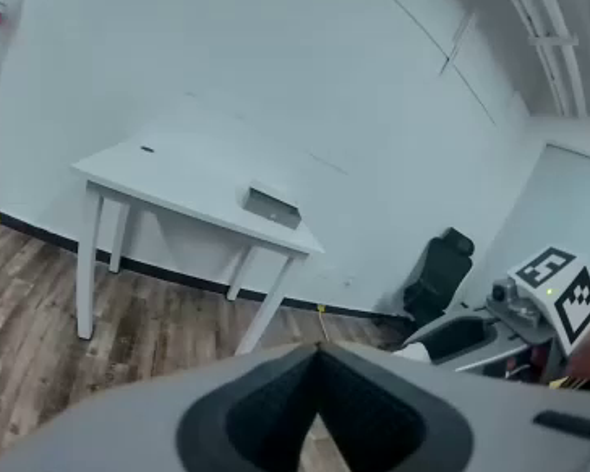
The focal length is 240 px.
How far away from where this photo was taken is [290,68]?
1013 mm

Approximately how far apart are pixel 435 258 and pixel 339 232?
3.042 ft

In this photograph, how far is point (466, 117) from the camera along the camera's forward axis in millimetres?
1357

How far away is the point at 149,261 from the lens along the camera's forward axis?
1.244 meters

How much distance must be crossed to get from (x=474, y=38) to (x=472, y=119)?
57.0 cm

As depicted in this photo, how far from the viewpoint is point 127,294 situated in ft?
3.572

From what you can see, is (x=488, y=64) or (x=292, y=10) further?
(x=488, y=64)

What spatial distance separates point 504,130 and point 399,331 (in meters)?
2.019

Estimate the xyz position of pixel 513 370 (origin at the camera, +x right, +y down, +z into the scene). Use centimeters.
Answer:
(19.3, 12.5, 15.7)

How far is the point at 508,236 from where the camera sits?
64.90 inches

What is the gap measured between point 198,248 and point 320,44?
121.7cm

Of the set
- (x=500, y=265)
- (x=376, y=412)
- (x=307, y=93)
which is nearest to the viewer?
(x=376, y=412)

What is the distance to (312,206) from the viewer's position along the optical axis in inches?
54.83

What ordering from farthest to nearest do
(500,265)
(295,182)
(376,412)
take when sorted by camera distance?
(500,265)
(295,182)
(376,412)

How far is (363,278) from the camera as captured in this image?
1800mm

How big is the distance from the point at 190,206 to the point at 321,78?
0.906 meters

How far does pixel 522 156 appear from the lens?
5.254 feet

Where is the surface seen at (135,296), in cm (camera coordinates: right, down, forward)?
(-80.3, 30.4, 111.3)

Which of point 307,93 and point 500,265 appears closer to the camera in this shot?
point 307,93

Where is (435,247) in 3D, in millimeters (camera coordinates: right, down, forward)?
(1141, 101, 1811)

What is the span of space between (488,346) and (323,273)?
149.9 cm

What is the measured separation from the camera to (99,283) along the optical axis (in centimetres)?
103.8

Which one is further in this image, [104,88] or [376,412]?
[104,88]
